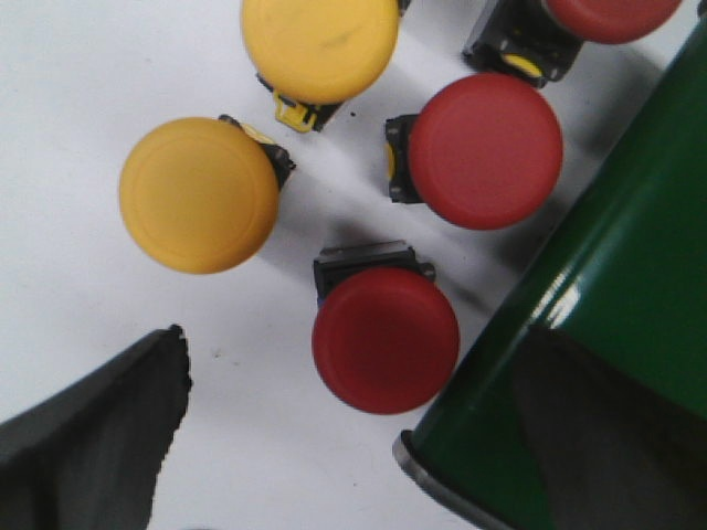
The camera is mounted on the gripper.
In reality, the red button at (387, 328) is 37 millimeters wide.
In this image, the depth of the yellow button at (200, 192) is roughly 131 millimeters.
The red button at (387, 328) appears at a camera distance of 137 millimeters.
